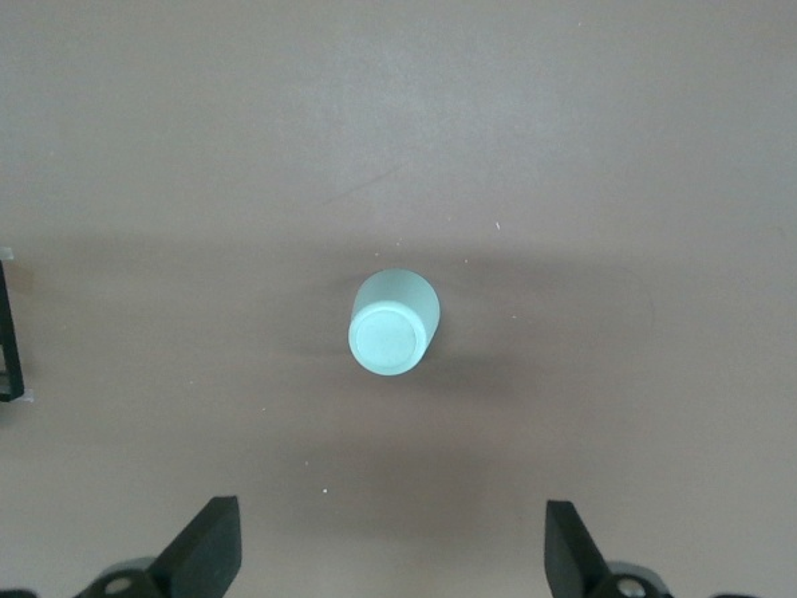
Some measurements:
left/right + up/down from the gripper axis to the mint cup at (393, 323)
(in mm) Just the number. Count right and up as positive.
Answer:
(-15, 36)
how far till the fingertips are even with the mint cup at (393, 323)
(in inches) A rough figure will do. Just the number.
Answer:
8
